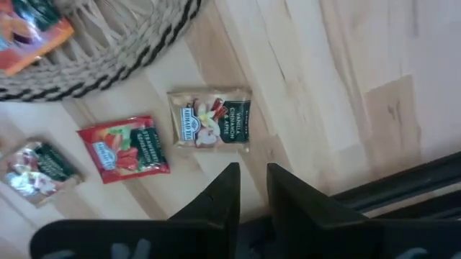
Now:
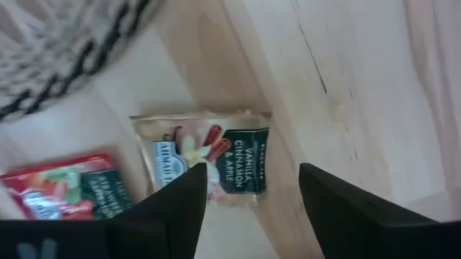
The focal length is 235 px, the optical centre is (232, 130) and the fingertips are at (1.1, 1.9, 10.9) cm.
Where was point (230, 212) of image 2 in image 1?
[226, 156]
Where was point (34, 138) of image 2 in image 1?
[103, 106]
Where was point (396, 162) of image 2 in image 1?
[329, 123]
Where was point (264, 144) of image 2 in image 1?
[247, 110]
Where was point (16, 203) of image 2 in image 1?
[87, 149]
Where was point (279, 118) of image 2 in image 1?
[256, 94]
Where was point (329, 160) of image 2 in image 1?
[287, 121]
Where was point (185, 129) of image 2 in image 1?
[200, 100]
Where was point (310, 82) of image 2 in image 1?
[275, 73]
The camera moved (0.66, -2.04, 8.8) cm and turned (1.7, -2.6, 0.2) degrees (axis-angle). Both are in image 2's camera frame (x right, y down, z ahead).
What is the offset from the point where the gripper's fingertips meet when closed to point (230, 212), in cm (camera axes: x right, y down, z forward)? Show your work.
In image 1: (226, 156)
Lens distortion: small
With the camera's turn undone = (226, 156) rotated by (-1.7, 2.6, -0.2) degrees = (237, 163)
Disparity in y = 163 - 212 = -49 px
Pixels from centre = 163 - 130 = 33 px
Depth = (focal length * move down - pixels from centre * move ahead) / disparity = (235 * (-2.04) - 33 * 8.8) / (-49) = (-479.4 - 290.4) / (-49) = -769.8 / (-49) = 15.7 cm
Right of the camera = (x - centre x) * depth / focal length = (230 - 232) * 15.7 / 235 = -0.1 cm
Down from the camera = (y - centre y) * depth / focal length = (212 - 130) * 15.7 / 235 = 5.5 cm
Offset = (right, down, depth) - fingertips = (-0.1, 5.5, 15.7) - (1.1, 1.9, 10.9) = (-1.2, 3.6, 4.8) cm
If I closed now, would that point be between the fingertips? no
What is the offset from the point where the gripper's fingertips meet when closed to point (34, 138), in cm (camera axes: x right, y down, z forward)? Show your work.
In image 1: (103, 106)
Lens distortion: small
With the camera's turn undone = (103, 106) rotated by (-1.7, 2.6, -0.2) degrees = (117, 114)
Disparity in x = 117 - 34 = 83 px
Pixels from centre = 117 - 232 = -115 px
Depth = (focal length * move right - pixels from centre * move ahead) / disparity = (235 * 0.66 - (-115) * 8.8) / 83 = (155.1 - (-1012)) / 83 = 1167.1 / 83 = 14.1 cm
Right of the camera = (x - centre x) * depth / focal length = (34 - 232) * 14.1 / 235 = -11.9 cm
Down from the camera = (y - centre y) * depth / focal length = (138 - 130) * 14.1 / 235 = 0.5 cm
Offset = (right, down, depth) - fingertips = (-11.9, 0.5, 14.1) - (1.1, 1.9, 10.9) = (-13.0, -1.4, 3.2) cm
If I closed now, would that point be between the fingertips? no
